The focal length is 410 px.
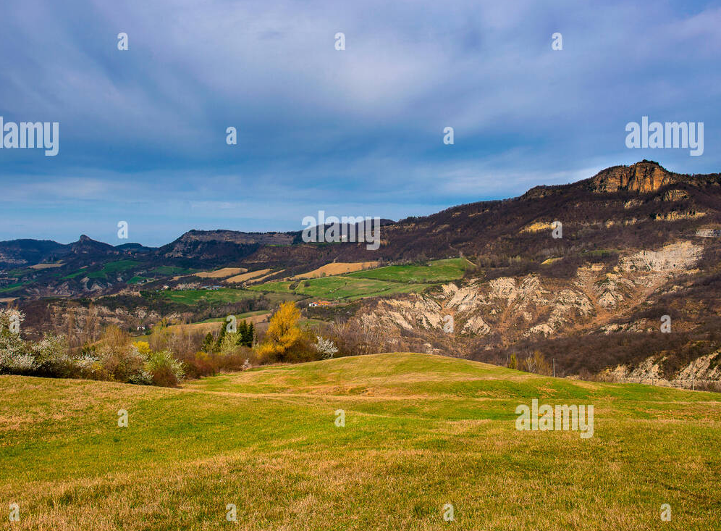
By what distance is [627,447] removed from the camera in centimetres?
1473

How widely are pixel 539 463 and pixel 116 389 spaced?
1175 inches

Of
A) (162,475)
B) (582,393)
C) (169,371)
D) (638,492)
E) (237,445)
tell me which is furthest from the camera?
(169,371)

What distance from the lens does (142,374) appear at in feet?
146

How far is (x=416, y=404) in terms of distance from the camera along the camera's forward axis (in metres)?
33.2

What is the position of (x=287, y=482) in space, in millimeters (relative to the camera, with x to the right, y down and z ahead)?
(-2034, 5966, 11132)

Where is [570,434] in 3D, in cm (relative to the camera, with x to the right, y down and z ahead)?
(861, 703, 1746)

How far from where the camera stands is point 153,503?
9.43 meters

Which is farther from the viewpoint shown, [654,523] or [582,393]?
[582,393]

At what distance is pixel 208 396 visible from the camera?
101 feet

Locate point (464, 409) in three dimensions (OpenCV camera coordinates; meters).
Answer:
(7.68, 10.89, 31.19)

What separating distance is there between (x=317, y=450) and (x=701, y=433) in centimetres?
1484

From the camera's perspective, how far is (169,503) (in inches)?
374

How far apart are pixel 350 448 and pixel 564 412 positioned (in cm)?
1775

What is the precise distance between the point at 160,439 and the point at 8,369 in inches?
875

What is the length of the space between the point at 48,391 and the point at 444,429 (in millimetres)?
26351

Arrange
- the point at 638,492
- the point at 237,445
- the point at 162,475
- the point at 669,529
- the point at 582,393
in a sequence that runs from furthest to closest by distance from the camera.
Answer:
the point at 582,393 → the point at 237,445 → the point at 162,475 → the point at 638,492 → the point at 669,529

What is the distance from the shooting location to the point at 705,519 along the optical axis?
26.2 ft

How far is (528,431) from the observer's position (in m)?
18.7

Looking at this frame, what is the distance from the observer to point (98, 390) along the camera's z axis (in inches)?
1148

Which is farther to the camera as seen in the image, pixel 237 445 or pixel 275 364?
pixel 275 364

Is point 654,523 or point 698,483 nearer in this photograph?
point 654,523

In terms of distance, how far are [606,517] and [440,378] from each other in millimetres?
40244
